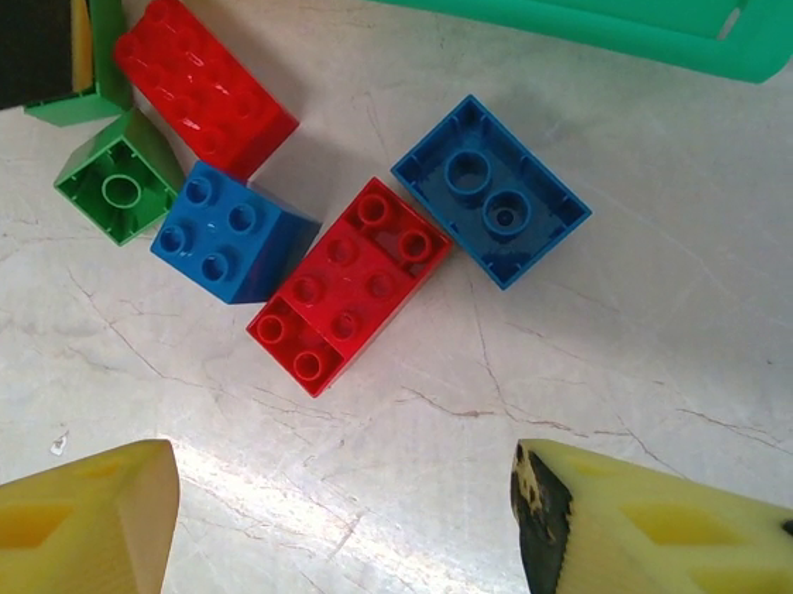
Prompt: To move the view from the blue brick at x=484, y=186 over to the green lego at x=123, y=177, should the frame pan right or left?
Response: left

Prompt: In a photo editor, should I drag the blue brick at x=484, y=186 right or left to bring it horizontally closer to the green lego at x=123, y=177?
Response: left

